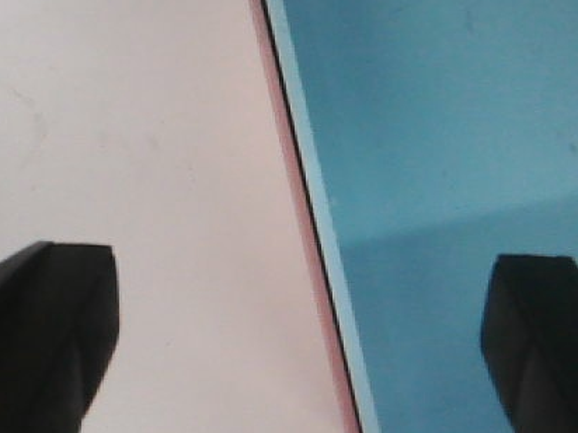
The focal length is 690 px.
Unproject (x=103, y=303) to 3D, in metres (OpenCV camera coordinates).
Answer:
(-0.029, 0.013, 0.110)

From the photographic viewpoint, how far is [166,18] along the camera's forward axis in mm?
322

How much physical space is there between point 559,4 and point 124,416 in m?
0.26

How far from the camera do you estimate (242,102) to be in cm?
31.9

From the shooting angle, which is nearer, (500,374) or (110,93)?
(500,374)

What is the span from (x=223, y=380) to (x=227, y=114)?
118 millimetres

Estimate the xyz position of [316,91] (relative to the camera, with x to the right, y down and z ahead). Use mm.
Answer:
(12, -56, 304)

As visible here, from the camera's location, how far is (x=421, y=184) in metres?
0.29

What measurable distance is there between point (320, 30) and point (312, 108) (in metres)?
0.04

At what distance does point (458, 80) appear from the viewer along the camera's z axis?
29.6cm

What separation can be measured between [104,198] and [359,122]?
118mm

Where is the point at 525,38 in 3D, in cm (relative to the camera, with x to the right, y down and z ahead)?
(10.4, -7.8, 29.8)

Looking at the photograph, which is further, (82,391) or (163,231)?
(163,231)

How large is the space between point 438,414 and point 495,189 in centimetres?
9.5

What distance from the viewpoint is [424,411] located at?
0.29m

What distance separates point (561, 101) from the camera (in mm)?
296

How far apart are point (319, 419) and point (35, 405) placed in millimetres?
231

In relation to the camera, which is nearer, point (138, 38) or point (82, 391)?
point (82, 391)

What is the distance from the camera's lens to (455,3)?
0.984ft

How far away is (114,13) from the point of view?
32.1 cm

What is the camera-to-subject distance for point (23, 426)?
80 millimetres
